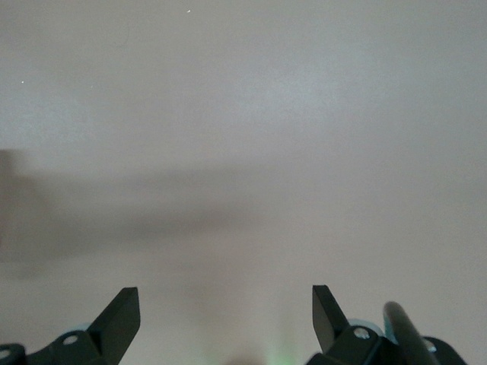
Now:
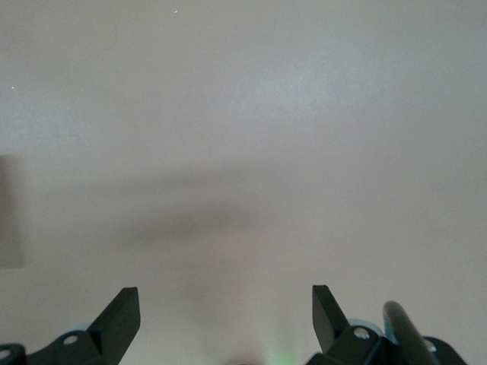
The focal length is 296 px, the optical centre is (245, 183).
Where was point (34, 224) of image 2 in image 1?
[38, 220]
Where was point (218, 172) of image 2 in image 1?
[225, 172]
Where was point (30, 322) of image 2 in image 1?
[31, 317]
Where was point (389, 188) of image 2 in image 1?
[395, 193]
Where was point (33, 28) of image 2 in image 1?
[45, 23]
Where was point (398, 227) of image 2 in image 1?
[402, 233]
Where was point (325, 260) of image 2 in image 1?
[329, 263]
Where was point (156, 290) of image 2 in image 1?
[159, 289]
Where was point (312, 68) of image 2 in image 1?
[322, 71]
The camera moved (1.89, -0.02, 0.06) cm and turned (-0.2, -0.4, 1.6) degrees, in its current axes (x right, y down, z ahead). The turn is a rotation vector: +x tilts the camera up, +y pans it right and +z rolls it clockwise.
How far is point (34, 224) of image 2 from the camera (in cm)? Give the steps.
Match in image 1: (38, 220)
Lens distortion: small
With the camera's turn undone = (38, 220) rotated by (0.2, 0.4, -1.6) degrees = (42, 224)
Parallax in x = 42 − 34 = 8 px, too small to triangulate
Depth ≈ 64.5 cm
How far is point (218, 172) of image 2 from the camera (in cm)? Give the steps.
Match in image 1: (225, 172)
Lens distortion: small
With the camera's turn undone = (225, 172) rotated by (0.2, 0.4, -1.6) degrees = (227, 172)
Parallax in x = 227 − 218 = 9 px, too small to triangulate
Depth ≈ 61.2 cm
